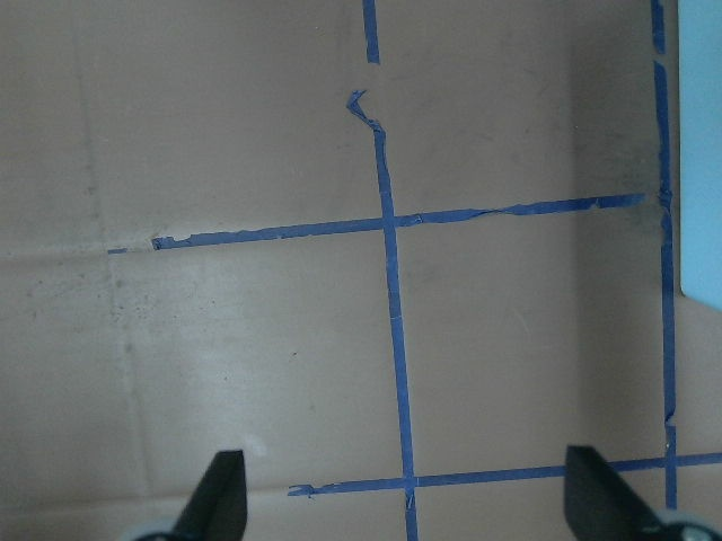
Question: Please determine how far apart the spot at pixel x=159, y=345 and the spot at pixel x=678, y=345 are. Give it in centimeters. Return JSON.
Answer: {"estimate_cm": 46.7}

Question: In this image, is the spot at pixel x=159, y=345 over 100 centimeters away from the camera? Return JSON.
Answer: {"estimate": false}

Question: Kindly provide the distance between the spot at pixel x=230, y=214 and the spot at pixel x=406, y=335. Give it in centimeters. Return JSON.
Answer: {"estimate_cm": 18.9}

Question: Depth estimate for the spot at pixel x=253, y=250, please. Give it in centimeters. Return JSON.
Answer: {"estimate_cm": 46.2}

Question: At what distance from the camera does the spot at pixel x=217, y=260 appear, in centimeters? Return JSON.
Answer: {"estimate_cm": 46.4}

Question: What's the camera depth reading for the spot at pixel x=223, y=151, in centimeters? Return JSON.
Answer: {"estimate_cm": 45.2}

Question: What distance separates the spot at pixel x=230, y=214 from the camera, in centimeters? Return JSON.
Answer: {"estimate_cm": 45.8}

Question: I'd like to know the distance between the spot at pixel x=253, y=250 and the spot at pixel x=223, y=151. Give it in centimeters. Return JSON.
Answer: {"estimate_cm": 8.9}

